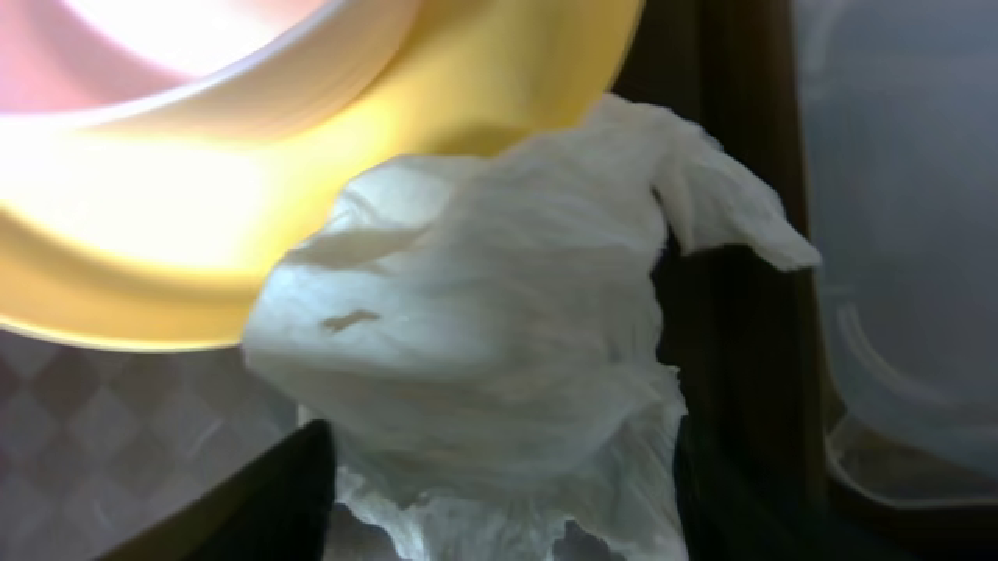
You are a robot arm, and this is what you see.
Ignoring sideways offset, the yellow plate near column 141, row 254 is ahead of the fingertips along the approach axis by 1.1 inches.
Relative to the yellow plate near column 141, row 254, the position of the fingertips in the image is lower.
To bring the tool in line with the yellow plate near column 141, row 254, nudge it left.
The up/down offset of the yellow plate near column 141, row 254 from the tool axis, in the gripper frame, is 1.2 inches up.
